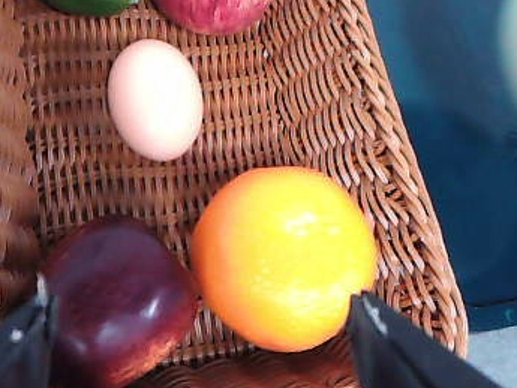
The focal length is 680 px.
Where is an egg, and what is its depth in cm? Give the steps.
Position in the image: (155, 98)
Endpoints: (155, 41), (155, 159)
Apparent size = 159 - 41 = 118 px
Real size ≈ 5.6 cm
Distance = focal length · real size / apparent size = 680 · 5.6 / 118 = 32.3 cm
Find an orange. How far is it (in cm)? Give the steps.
Position in the image: (282, 241)
Endpoints: (232, 327), (334, 181)
Apparent size = √((334 - 232)² + (327 - 181)²) = 178 px
Real size ≈ 7.4 cm
Distance = focal length · real size / apparent size = 680 · 7.4 / 178 = 28.3 cm
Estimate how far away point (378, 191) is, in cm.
30.7
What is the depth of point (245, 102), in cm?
35.7
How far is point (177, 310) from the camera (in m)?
0.257
